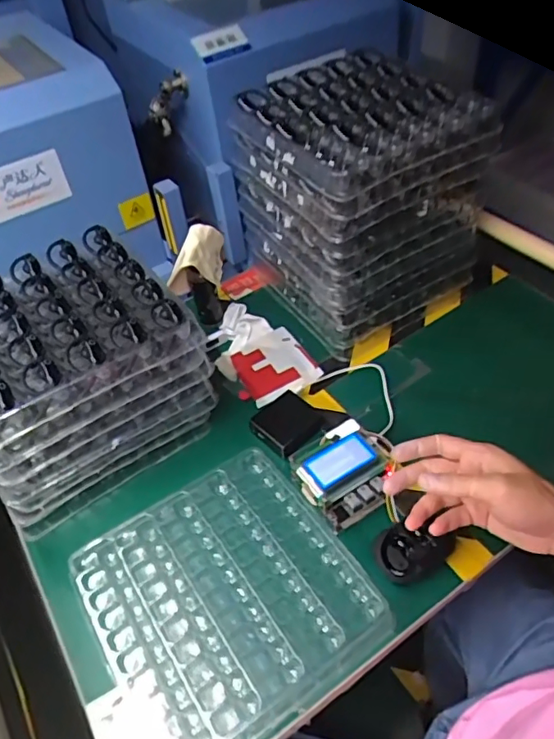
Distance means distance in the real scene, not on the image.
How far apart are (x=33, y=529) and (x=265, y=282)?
50.0cm

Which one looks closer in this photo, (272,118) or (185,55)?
(272,118)

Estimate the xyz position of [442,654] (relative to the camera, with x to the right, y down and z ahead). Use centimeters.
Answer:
(27.0, 46.4, 90.8)

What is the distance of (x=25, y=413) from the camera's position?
55.8 centimetres

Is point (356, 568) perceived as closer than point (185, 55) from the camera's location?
Yes

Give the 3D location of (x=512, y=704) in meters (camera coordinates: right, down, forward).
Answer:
(0.229, 0.326, 0.541)

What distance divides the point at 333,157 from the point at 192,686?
1.887 feet

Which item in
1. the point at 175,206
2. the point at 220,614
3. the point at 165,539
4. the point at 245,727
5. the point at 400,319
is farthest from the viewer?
the point at 175,206

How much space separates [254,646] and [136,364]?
0.311 meters

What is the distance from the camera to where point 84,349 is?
0.587 metres

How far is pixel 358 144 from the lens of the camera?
66.8cm

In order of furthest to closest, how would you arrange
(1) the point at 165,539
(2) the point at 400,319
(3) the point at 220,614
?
1. (2) the point at 400,319
2. (1) the point at 165,539
3. (3) the point at 220,614

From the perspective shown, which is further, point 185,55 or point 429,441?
point 185,55

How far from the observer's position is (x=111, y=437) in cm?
64.0

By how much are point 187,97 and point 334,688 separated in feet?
2.876

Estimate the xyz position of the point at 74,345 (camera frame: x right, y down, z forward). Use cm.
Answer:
(-21.5, -2.6, 59.4)

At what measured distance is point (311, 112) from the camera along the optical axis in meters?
0.684

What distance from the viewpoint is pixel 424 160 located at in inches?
25.86

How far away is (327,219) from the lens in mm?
666

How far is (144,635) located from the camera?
56.1 centimetres

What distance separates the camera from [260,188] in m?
0.776

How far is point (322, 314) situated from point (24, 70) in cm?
53.1

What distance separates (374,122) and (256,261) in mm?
324
